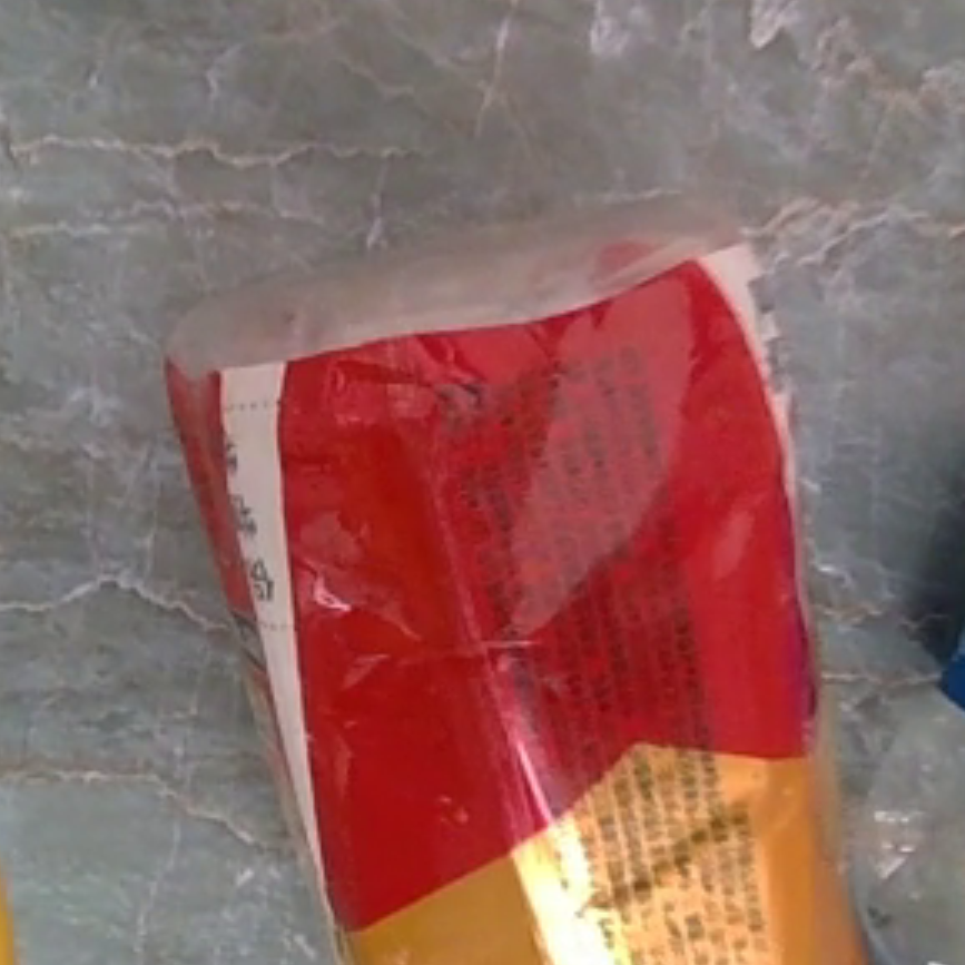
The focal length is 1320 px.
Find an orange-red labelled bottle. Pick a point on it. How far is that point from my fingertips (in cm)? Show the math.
Where the fingertips would meet: pixel (548, 920), depth ≈ 9.4 cm
Orange-red labelled bottle: pixel (552, 729), depth ≈ 11.4 cm
Forward = object depth - fingertip depth = 11.4 - 9.4 = 2.0 cm
Right of the fingertips ≈ 0.1 cm
Down from the fingertips ≈ -0.9 cm
Total distance = √(forward² + right² + down²) = √(2.0² + 0.1² + (-0.9)²) = 2.2 cm
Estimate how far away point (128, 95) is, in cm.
15.1
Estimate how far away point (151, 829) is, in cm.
15.9
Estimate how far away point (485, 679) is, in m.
0.112
